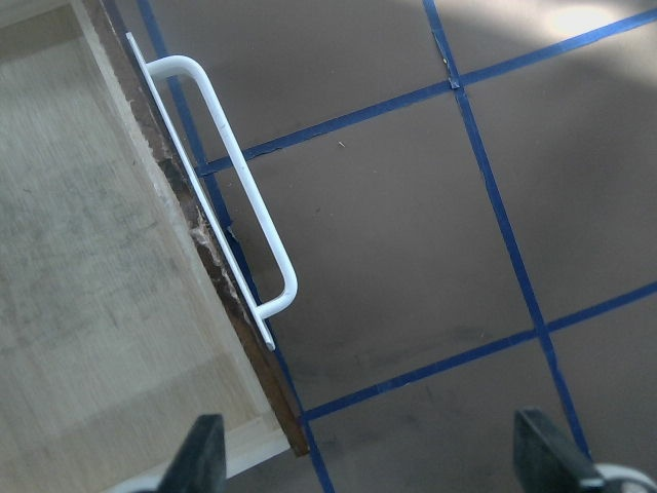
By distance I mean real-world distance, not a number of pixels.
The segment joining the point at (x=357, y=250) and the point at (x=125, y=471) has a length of 9.6 inches.
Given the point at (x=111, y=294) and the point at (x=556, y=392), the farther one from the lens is the point at (x=556, y=392).
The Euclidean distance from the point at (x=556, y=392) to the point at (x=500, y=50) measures 12.4 inches.
